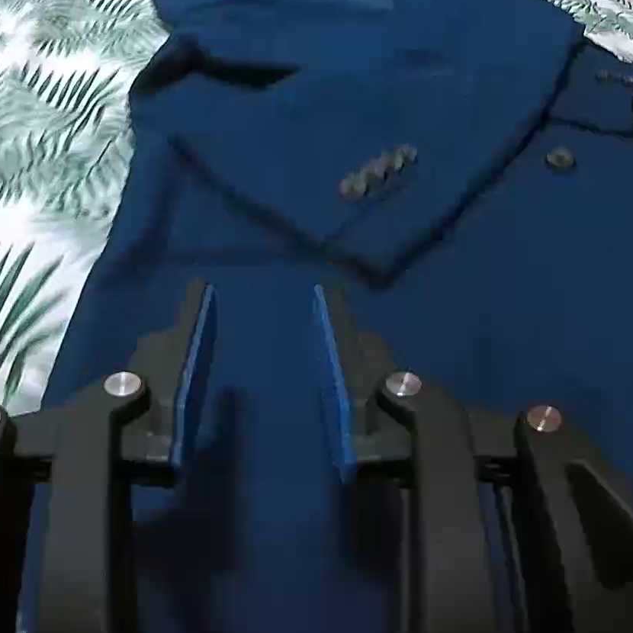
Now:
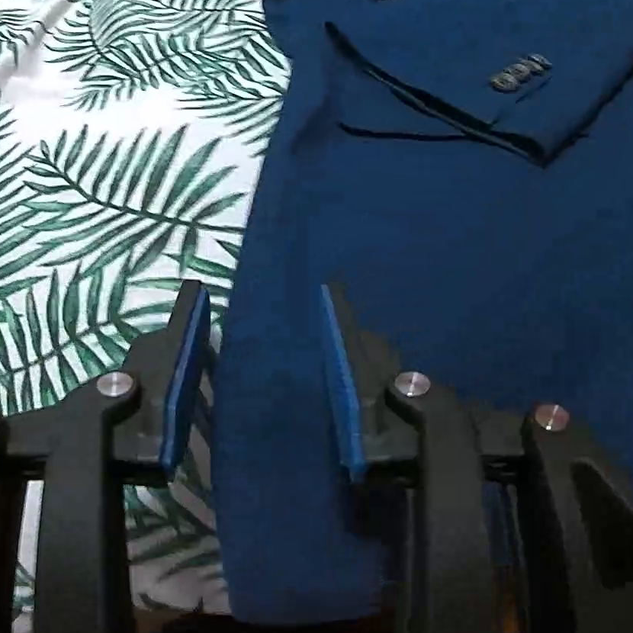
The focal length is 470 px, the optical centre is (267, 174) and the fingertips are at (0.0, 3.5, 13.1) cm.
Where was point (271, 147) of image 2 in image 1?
[89, 281]
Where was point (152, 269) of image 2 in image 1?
out of view
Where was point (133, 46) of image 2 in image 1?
[5, 151]
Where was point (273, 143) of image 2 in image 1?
[91, 276]
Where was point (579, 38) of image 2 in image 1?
[457, 120]
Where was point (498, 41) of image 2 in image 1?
[361, 135]
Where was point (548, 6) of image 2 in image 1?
[426, 87]
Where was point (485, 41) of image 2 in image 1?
[345, 137]
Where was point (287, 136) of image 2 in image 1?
[103, 268]
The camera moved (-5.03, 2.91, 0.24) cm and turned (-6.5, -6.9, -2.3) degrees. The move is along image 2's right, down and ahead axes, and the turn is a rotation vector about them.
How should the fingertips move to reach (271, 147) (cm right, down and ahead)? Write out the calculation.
Match in image 1: (89, 281)
Lens distortion: too large to triangulate
Estimated depth ≈ 18.1 cm
Right of the camera = (x - centre x) × depth / focal length = (271 - 267) × 18.1 / 470 = 0.2 cm
Down from the camera = (y - centre y) × depth / focal length = (147 - 174) × 18.1 / 470 = -1.0 cm
From the fingertips = (right, down, depth) - fingertips = (0.2, -1.0, 18.1) - (0.0, 3.5, 13.1) = (0.2, -4.5, 5.0) cm
If I closed now, would that point be between the fingertips? no
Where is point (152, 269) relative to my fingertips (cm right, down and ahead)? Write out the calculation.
Match in image 1: out of view, so can't triangulate
Estimated depth ≈ 15.2 cm
Right of the camera ≈ -3.8 cm
Down from the camera ≈ 3.2 cm
From the fingertips = (right, down, depth) - fingertips = (-3.8, 3.2, 15.2) - (0.0, 3.5, 13.1) = (-3.8, -0.3, 2.1) cm
If I closed now, would that point be between the fingertips? no
